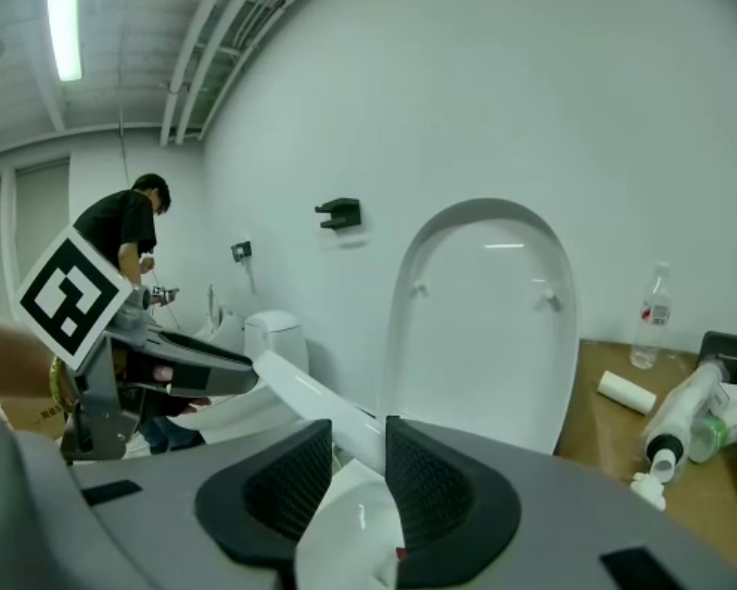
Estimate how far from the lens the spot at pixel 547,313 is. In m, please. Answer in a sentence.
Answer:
Looking through the camera, the spot at pixel 547,313 is about 0.32m away.
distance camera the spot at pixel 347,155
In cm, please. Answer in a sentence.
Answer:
Along the camera's viewing axis, the spot at pixel 347,155 is 83cm out.
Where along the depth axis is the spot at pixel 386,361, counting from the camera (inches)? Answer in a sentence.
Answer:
Seen from the camera, the spot at pixel 386,361 lies at a depth of 20in.
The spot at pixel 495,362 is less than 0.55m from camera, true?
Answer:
yep
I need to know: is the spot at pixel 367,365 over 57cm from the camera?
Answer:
yep
